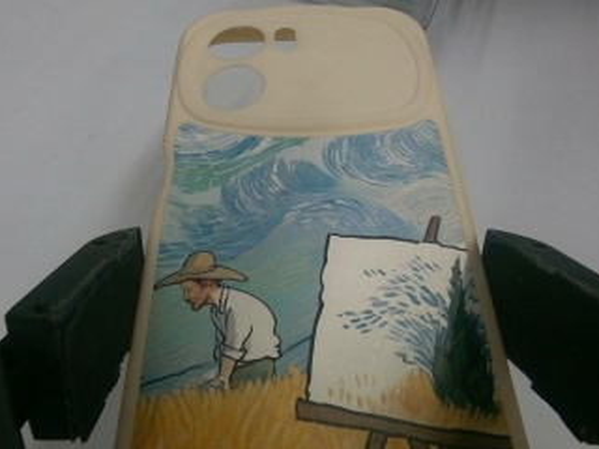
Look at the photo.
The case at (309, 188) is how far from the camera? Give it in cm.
9.4 cm
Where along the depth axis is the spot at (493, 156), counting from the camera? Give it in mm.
201 mm
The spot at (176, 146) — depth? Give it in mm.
100 mm
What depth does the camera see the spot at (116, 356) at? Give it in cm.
7.5 cm
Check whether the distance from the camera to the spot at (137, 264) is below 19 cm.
Yes
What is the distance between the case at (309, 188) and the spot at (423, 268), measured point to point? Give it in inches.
1.2 in
